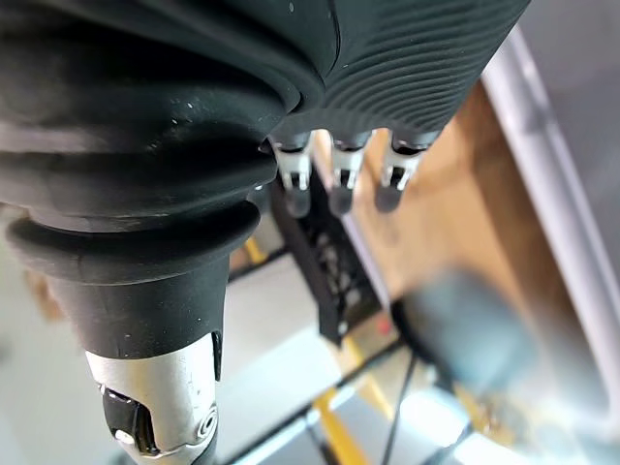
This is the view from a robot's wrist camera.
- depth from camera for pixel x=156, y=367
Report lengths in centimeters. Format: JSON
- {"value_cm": 8}
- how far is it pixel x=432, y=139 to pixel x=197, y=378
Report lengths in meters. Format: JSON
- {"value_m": 0.12}
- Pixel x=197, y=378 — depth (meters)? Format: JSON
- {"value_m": 0.09}
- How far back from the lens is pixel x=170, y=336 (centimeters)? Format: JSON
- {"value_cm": 8}
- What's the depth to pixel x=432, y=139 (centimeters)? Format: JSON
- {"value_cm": 12}
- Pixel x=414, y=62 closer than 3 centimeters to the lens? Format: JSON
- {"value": false}
